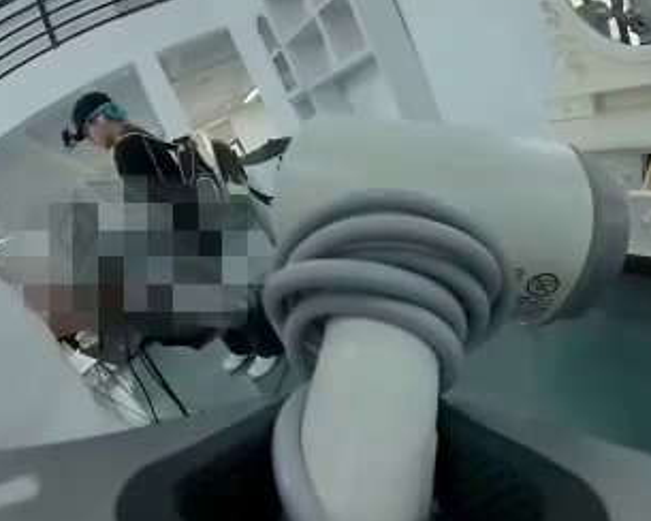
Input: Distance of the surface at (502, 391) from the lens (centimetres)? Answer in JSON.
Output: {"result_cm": 105.7}
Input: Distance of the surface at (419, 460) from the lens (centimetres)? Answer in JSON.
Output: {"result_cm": 8.2}
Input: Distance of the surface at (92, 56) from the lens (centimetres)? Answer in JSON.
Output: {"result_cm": 232.5}
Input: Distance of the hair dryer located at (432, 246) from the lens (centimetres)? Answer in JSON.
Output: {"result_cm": 9.4}
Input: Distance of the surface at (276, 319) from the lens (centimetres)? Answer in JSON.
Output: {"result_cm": 10.8}
